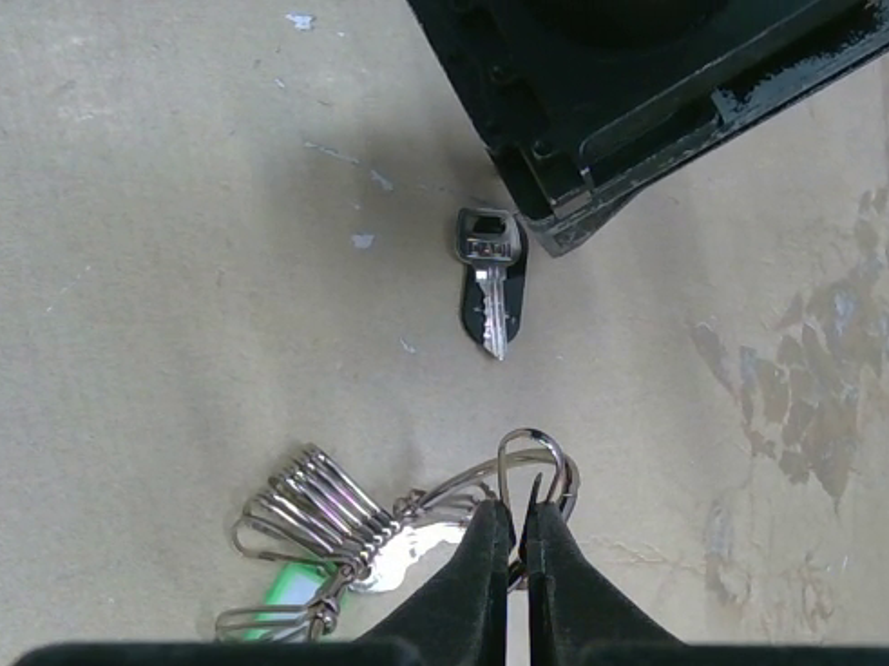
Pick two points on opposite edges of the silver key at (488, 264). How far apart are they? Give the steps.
True size ~ 4.9 cm
Opposite edges: (488, 210), (488, 350)
Size in the image = 350 - 210 = 140 px
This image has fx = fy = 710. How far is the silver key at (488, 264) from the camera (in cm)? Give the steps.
Depth = focal length * true size / size in the image = 710 * 4.9 / 140 = 24.9 cm
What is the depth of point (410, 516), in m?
0.232
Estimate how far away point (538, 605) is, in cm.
9.1
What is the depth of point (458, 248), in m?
0.245
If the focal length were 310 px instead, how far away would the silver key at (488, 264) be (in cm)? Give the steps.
Depth = focal length * true size / size in the image = 310 * 4.9 / 140 = 10.8 cm
